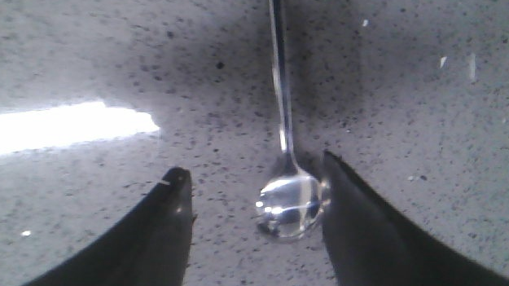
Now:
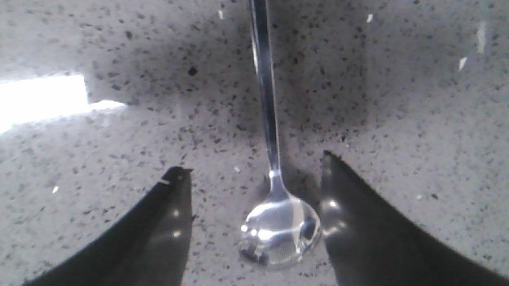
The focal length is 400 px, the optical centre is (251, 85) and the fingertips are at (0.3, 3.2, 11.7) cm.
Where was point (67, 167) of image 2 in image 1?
[113, 146]
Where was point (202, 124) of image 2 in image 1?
[226, 110]
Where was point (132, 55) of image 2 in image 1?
[172, 51]
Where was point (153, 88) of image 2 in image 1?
[188, 79]
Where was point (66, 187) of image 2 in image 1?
[111, 164]
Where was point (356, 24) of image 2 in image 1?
[354, 28]
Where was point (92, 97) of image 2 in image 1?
[137, 86]
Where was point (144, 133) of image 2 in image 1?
[179, 117]
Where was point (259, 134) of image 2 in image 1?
[274, 120]
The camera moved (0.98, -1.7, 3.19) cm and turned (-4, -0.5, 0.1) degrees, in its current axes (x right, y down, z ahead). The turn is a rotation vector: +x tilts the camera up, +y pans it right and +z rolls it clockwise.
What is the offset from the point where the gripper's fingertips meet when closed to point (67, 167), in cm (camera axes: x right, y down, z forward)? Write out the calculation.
Match in image 1: (113, 146)
Lens distortion: small
With the camera's turn undone = (113, 146) rotated by (4, 0.5, -0.1) degrees = (118, 118)
Parallax in x = 118 - 67 = 51 px
Pixels from centre = 118 - 251 = -133 px
Depth = (focal length * move right - pixels from centre * move ahead) / parallax = (400 * 0.98 - (-133) * 3.19) / 51 = (392 - (-424.27)) / 51 = 816.27 / 51 = 16.0 cm
Right of the camera = (x - centre x) * depth / focal length = (67 - 251) * 16.0 / 400 = -7.4 cm
Down from the camera = (y - centre y) * depth / focal length = (167 - 85) * 16.0 / 400 = 3.3 cm
From the fingertips = (right, down, depth) - fingertips = (-7.4, 3.3, 16.0) - (0.3, 3.2, 11.7) = (-7.7, 0.1, 4.3) cm
Is that point where the fingertips would close? no
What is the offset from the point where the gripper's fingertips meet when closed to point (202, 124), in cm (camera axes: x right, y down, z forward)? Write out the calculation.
Match in image 1: (226, 110)
Lens distortion: small
With the camera's turn undone = (226, 110) rotated by (4, 0.5, -0.1) degrees = (230, 82)
Parallax in y = 82 - 124 = -42 px
Pixels from centre = 82 - 85 = -3 px
Depth = (focal length * move down - pixels from centre * move ahead) / parallax = (400 * (-1.7) - (-3) * 3.19) / (-42) = (-680 - (-9.57)) / (-42) = -670.43 / (-42) = 16.0 cm
Right of the camera = (x - centre x) * depth / focal length = (202 - 251) * 16.0 / 400 = -2.0 cm
Down from the camera = (y - centre y) * depth / focal length = (124 - 85) * 16.0 / 400 = 1.6 cm
From the fingertips = (right, down, depth) - fingertips = (-2.0, 1.6, 16.0) - (0.3, 3.2, 11.7) = (-2.3, -1.6, 4.3) cm
Is that point where the fingertips would close? no
